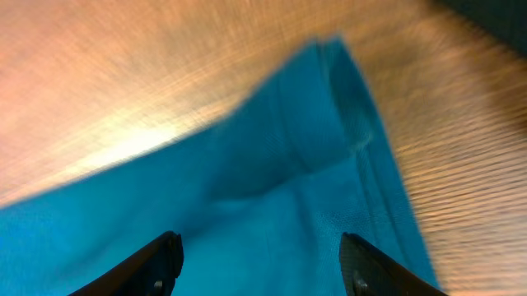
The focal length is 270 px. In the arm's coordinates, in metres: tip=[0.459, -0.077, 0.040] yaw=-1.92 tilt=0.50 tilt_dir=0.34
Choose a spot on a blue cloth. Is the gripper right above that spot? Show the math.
Blue cloth: pixel (278, 180)
Spot straight below the gripper: (292, 207)
Gap right in the picture ≈ -0.007 m
Gap up in the picture ≈ 0.014 m
Picture right, in the arm's axes = (cos(yaw), sin(yaw)) = (cos(-1.92), sin(-1.92)) = (-0.342, -0.940)
Picture up, in the arm's axes = (-sin(yaw), cos(yaw)) = (0.940, -0.342)
Move = gap right * picture right + gap up * picture up = -0.007 * (-0.342, -0.940) + 0.014 * (0.940, -0.342) = (0.016, 0.002) m
New position = tip + move = (0.459, -0.077) + (0.016, 0.002) = (0.475, -0.075) m
Distance to move = sqrt(0.016^2 + 0.002^2) = 0.016 m
Lined up (within 0.02 m)? 0.016 < 0.02, so yes
